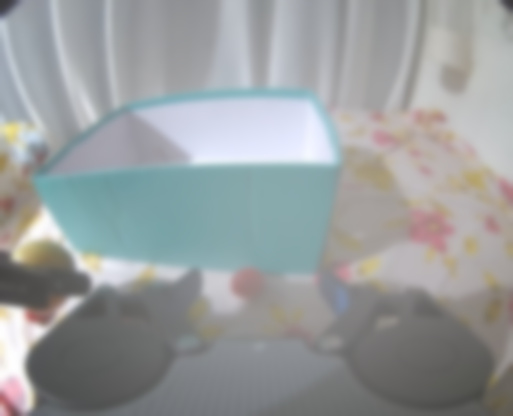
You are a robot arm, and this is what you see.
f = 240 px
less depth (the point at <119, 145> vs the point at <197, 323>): the point at <197, 323>
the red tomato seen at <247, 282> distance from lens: 18.0 cm
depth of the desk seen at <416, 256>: 20.7 cm
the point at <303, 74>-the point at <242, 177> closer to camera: the point at <242, 177>
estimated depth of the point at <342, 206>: 26.7 cm
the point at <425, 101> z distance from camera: 46.0 cm
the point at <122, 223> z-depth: 17.6 cm
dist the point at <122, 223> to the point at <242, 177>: 11.5 cm
